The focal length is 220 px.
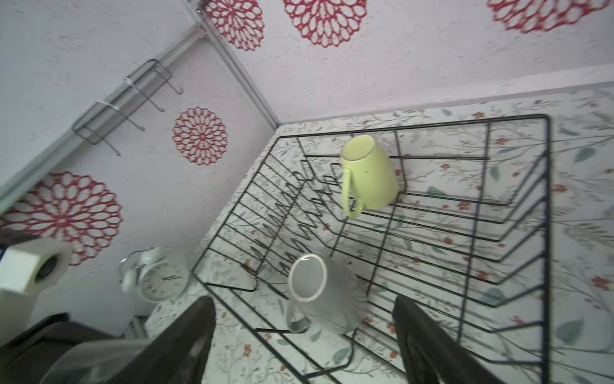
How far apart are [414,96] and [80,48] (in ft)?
2.563

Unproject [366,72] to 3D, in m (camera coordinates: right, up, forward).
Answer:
(0.158, 0.275, 0.546)

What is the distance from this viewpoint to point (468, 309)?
265mm

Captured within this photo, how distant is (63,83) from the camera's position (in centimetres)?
46.6

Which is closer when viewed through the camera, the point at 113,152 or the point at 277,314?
the point at 277,314

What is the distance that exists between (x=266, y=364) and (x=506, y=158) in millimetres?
498

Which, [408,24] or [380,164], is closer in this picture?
[380,164]

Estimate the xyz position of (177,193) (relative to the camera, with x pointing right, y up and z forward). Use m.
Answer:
(-0.392, -0.016, 0.660)

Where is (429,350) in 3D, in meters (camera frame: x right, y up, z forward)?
(0.041, -0.050, 0.070)

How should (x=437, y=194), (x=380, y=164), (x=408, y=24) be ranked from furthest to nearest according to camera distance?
(x=408, y=24), (x=437, y=194), (x=380, y=164)

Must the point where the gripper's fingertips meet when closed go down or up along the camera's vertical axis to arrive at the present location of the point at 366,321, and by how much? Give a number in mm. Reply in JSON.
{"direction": "down", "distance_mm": 131}

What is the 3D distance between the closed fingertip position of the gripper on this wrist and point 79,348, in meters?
0.189

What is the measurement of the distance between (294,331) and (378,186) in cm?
25.9

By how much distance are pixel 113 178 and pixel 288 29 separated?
1.884ft

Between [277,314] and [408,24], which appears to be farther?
[408,24]

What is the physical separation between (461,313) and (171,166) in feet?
2.399

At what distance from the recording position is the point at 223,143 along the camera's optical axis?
2.456 ft

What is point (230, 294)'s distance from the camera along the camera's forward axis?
47.3 cm

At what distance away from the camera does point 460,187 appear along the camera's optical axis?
355mm

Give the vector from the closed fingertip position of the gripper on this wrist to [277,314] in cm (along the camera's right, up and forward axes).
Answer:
(-5.1, -16.3, 29.7)

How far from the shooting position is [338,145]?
0.581 meters

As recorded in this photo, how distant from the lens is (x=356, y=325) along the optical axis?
28.6 centimetres

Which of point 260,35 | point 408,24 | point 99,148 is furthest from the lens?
point 260,35

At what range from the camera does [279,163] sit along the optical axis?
2.226 feet

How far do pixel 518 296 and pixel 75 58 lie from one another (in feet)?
2.894

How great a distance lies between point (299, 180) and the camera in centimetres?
57.7

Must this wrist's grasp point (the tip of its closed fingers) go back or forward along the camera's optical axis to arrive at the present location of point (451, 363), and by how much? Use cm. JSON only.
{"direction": "back", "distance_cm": 3.4}
